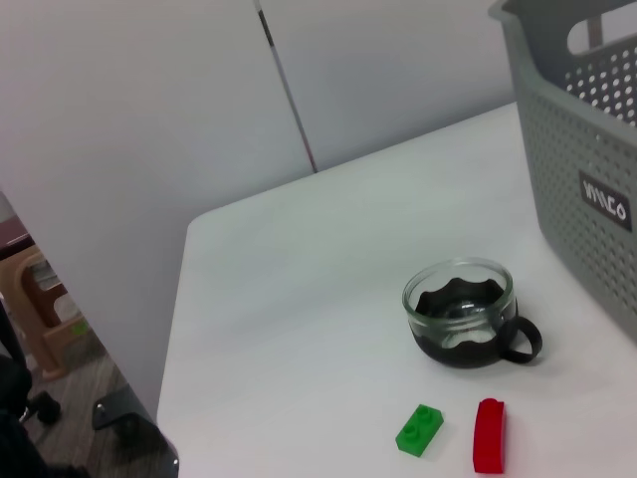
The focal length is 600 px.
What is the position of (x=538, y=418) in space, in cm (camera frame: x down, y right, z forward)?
(10.6, 12.9, 36.5)

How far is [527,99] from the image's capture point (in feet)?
1.378

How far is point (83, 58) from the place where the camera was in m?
0.718

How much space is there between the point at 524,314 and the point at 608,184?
0.135 meters

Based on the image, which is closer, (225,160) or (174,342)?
(174,342)

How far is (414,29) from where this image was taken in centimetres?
75.3

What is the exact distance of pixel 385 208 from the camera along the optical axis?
65.7 cm

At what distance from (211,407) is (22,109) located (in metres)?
0.482

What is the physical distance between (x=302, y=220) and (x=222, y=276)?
4.58 inches

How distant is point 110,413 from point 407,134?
1.199 metres

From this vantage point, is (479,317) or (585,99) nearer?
(479,317)

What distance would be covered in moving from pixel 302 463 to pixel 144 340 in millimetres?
596

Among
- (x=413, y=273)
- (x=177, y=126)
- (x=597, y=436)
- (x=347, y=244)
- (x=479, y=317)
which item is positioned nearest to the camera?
(x=597, y=436)

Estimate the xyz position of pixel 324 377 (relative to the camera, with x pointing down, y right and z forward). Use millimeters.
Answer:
(103, 0, 457)

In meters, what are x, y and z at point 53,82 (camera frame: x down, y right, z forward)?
(-0.191, -0.324, 0.727)

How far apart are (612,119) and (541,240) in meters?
0.215

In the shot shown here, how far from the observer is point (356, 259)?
58.7 cm

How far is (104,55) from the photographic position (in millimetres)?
719

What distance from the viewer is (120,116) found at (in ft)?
2.482

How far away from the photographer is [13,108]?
73.6 cm

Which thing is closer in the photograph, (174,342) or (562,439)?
(562,439)

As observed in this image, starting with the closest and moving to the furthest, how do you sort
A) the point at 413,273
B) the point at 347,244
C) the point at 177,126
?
the point at 413,273, the point at 347,244, the point at 177,126

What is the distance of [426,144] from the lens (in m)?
0.771
